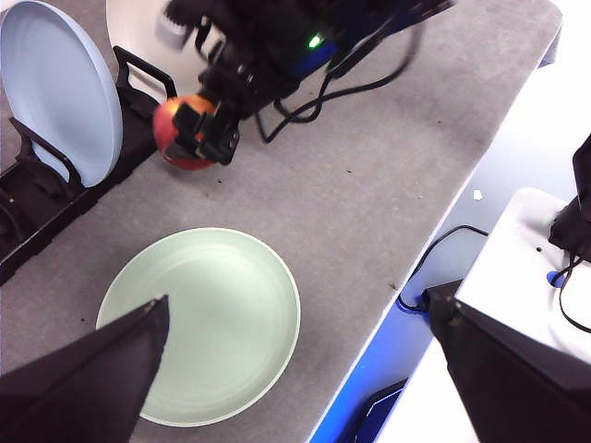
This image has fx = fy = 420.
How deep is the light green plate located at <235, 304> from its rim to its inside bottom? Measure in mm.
23
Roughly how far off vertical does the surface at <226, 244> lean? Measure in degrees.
58
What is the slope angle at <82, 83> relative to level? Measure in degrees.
63
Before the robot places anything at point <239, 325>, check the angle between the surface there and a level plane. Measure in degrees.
2
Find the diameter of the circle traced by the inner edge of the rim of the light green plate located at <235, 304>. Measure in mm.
193
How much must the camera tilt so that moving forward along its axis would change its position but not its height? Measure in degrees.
59
